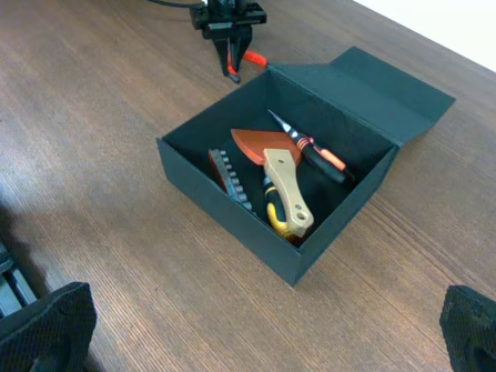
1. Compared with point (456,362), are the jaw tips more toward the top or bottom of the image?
Top.
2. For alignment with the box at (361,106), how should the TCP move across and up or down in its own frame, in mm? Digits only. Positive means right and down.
[119, 47]
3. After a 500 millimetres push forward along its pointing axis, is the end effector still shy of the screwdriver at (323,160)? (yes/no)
No.
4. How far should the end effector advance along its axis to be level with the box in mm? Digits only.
391
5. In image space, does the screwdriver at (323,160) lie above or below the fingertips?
Above.
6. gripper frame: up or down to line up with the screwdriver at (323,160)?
down
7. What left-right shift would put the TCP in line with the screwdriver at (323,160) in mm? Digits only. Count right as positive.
66
